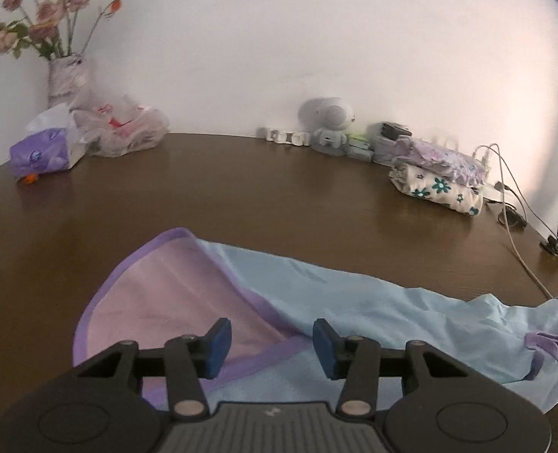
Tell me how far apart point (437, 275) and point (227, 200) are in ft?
0.859

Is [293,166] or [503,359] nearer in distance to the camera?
[503,359]

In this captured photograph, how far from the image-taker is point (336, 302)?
21.5cm

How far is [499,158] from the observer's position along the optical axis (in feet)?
2.117

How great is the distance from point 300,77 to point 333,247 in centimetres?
49.6

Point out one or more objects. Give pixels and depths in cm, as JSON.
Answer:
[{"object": "light blue garment", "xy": [350, 299], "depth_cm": 22.0}, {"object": "brown table", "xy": [236, 196], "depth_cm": 36.4}]

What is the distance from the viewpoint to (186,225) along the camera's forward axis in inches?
11.38

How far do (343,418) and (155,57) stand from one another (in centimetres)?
76.6

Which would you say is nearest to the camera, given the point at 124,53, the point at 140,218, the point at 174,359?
the point at 174,359

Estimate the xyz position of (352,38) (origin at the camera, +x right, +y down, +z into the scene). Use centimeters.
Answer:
(17.2, -45.2, 55.7)

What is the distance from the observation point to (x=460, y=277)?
276 mm

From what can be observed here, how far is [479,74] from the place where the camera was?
55.5 centimetres

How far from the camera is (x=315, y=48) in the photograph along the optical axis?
576mm

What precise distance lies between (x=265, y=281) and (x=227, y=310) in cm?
4.4

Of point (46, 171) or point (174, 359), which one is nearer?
point (174, 359)

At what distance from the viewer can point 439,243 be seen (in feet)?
1.110

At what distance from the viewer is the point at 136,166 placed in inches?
17.00

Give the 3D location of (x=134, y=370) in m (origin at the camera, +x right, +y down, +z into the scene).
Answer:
(-0.045, 0.043, 0.072)
